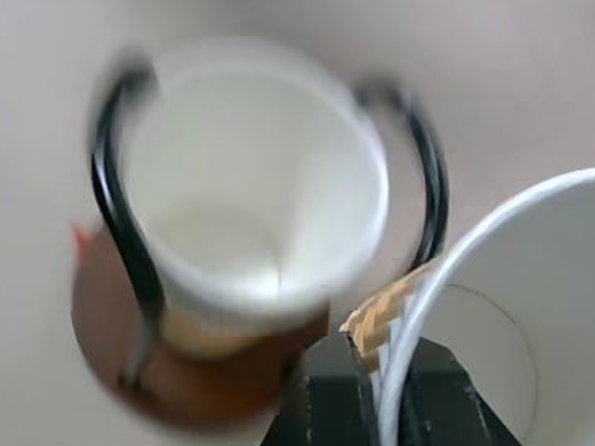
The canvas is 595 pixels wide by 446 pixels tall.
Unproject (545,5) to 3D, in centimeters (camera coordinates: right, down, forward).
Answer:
(15.0, -13.1, 40.2)

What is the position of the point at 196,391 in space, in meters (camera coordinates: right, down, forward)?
(-0.039, 0.065, 0.244)

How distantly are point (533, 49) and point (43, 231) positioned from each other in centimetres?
29.0

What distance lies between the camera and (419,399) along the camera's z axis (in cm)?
6.7

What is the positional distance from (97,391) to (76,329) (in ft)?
0.082

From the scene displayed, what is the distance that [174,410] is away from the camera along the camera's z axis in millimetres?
240

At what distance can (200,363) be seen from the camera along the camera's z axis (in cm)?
24.8

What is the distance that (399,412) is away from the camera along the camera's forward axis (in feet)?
0.222

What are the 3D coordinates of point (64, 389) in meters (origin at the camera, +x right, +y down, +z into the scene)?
(-0.086, 0.062, 0.234)

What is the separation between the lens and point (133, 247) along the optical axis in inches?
6.23

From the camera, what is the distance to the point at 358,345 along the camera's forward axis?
8.1 centimetres

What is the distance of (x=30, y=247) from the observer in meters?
0.251

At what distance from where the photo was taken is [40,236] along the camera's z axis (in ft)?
0.832

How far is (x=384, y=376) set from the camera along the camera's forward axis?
2.75 inches
